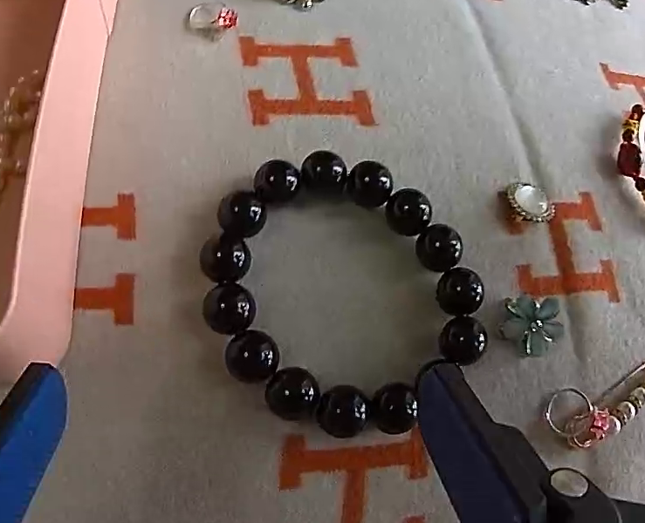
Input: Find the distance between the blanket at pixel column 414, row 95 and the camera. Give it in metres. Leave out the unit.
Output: 0.200
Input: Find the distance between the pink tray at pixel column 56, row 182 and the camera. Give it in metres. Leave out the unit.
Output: 0.137
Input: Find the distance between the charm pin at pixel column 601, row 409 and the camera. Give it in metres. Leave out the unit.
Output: 0.167
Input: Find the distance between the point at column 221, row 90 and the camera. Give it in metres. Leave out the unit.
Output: 0.189
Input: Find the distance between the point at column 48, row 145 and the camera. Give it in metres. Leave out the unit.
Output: 0.130
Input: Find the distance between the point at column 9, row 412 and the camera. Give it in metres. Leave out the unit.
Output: 0.083
